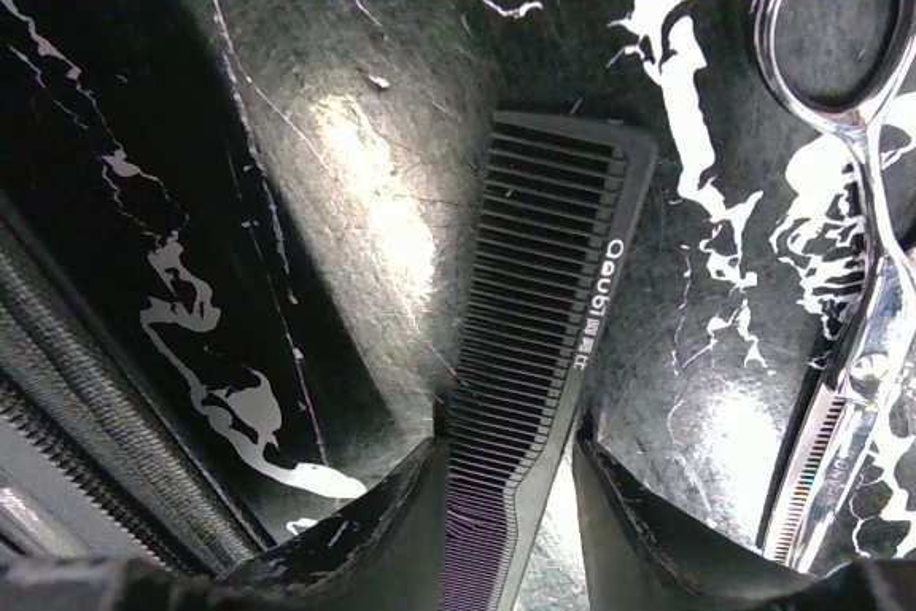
the black comb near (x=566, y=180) L/R of the fingertips: Right.
forward distance from fingertips along the approach axis to the black comb: 0.017m.
